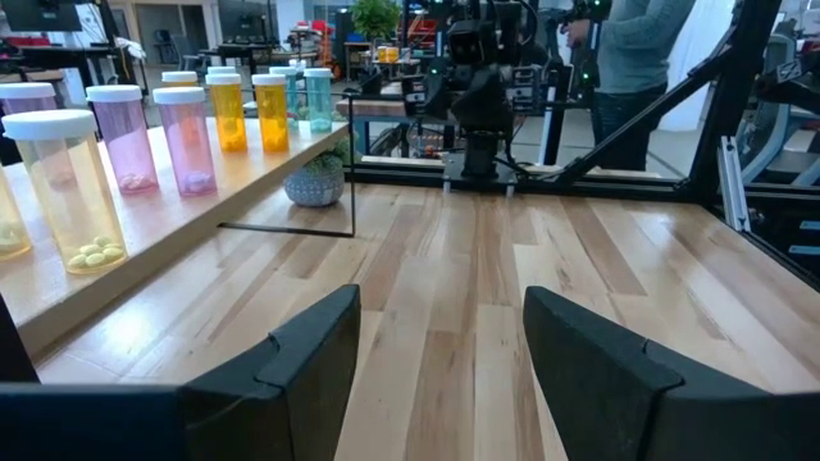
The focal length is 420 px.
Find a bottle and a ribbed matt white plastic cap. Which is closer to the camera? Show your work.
Bottle: pixel (53, 133), depth: about 15.6 cm
Ribbed matt white plastic cap: pixel (109, 94), depth: about 23.0 cm
Depths: 15.6 < 23.0
Closer to the camera: bottle
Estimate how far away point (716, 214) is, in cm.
63.5
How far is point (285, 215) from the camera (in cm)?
60.4
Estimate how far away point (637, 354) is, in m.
0.07
